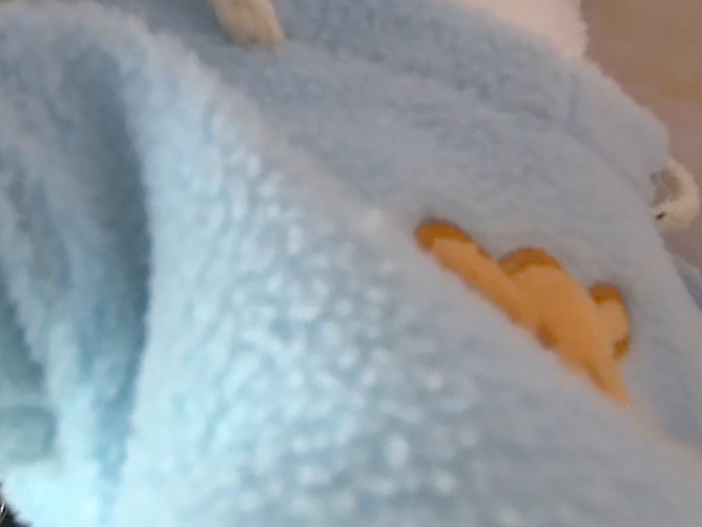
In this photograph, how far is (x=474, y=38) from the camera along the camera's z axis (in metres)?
0.09

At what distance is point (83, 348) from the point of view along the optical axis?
55mm

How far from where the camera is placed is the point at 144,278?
0.188ft

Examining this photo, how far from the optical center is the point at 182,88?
0.200 feet

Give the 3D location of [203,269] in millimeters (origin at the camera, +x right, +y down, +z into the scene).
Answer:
(-11, 0, 54)

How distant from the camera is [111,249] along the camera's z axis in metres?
0.06

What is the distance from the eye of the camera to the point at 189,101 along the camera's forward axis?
60 millimetres

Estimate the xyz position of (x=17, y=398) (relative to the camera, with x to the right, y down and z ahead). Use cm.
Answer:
(-2.6, 1.0, 5.6)

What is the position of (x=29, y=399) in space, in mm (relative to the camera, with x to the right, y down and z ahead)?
(-26, 10, 56)

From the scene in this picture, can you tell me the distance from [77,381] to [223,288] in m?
0.01

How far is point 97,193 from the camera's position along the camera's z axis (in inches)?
2.26

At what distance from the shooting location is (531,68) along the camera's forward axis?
89 millimetres

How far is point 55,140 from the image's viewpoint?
5.8 cm
